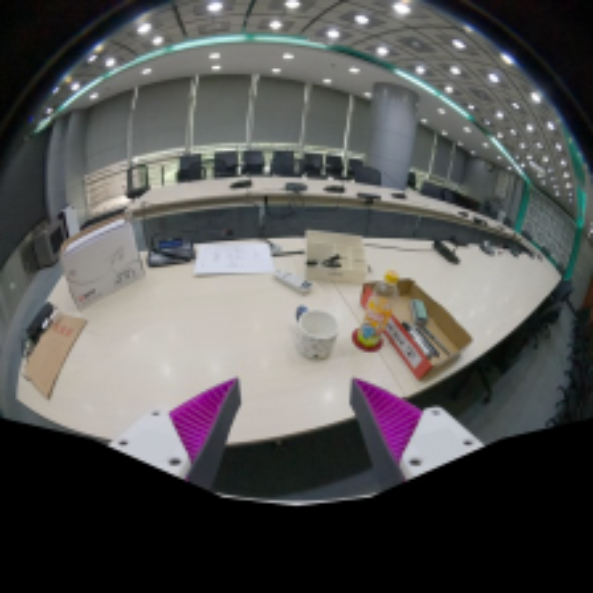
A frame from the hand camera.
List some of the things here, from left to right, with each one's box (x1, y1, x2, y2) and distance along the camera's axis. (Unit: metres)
- black office chair: [124, 164, 151, 199], 3.747 m
- black office chair: [177, 154, 206, 183], 3.627 m
- white paper sheet: [193, 241, 275, 275], 0.844 m
- black office chair: [214, 151, 238, 177], 3.827 m
- black office chair: [241, 151, 265, 175], 4.395 m
- black office chair: [270, 151, 299, 177], 4.559 m
- white remote control: [275, 270, 312, 294], 0.744 m
- white mug: [296, 307, 339, 360], 0.579 m
- black office chair: [302, 154, 326, 177], 4.957 m
- white box: [304, 230, 368, 283], 0.828 m
- black office chair: [326, 156, 344, 180], 5.315 m
- black office chair: [355, 164, 381, 185], 3.236 m
- plastic bottle: [357, 270, 400, 349], 0.500 m
- open cardboard box: [360, 278, 471, 379], 0.590 m

